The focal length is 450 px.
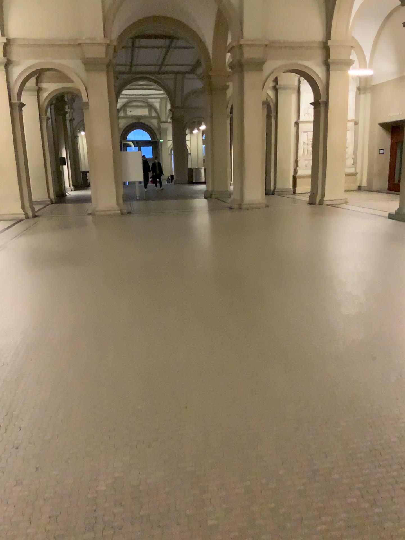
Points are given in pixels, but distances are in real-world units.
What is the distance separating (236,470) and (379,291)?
341 cm

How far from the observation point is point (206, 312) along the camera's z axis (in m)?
4.54

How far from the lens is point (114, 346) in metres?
3.72

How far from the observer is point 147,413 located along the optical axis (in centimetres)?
271

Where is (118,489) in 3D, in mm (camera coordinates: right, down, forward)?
(-388, 1047, 2082)

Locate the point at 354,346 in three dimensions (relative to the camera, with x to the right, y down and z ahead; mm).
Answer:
(1227, 658, 3598)

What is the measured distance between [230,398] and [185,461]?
0.66 m

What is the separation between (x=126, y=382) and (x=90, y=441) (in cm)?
67

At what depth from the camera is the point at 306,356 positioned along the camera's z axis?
11.3 ft

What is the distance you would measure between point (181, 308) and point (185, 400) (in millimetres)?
1897

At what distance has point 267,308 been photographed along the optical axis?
4.59 metres

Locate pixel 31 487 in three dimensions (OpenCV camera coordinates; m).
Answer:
(-0.81, 1.06, 2.12)

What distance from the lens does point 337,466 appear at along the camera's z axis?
2.20 meters

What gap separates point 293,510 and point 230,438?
1.88 ft

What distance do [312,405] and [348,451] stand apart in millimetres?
455

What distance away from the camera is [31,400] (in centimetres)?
289

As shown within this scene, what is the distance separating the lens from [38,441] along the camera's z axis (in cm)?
247

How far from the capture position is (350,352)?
11.4ft
